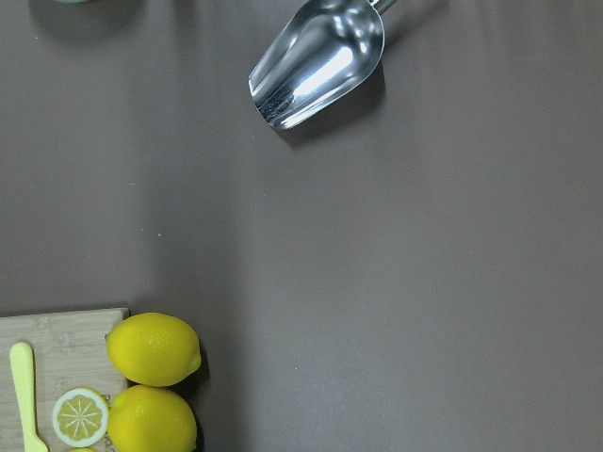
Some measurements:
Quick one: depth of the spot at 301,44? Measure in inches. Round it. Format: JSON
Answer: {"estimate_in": 17}
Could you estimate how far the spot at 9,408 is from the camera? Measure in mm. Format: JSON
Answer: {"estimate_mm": 442}
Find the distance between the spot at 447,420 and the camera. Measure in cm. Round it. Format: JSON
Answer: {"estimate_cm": 43}
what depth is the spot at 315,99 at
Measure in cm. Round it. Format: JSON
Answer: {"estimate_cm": 43}
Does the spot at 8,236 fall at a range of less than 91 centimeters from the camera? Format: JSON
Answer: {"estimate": true}
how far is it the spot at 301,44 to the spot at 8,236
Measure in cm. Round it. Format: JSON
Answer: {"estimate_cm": 37}
